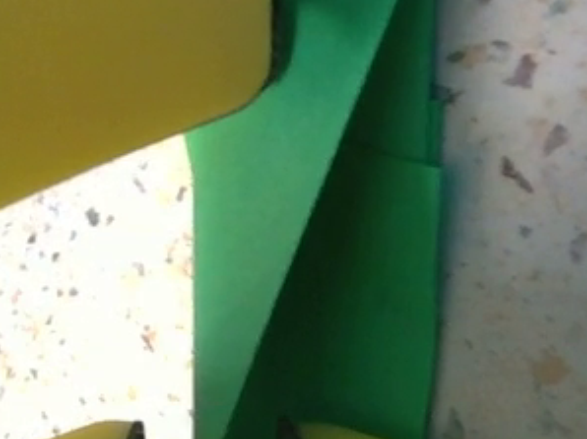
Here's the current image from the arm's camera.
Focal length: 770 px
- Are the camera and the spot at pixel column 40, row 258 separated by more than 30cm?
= no
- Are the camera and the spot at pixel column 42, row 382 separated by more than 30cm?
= no
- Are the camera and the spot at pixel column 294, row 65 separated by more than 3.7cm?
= yes
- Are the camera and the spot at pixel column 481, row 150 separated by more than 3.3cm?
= yes
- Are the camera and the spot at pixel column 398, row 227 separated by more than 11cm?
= no
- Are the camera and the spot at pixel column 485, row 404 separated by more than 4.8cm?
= yes
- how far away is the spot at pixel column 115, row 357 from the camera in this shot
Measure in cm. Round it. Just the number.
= 13
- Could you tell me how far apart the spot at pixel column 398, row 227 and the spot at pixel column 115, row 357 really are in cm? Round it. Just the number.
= 7
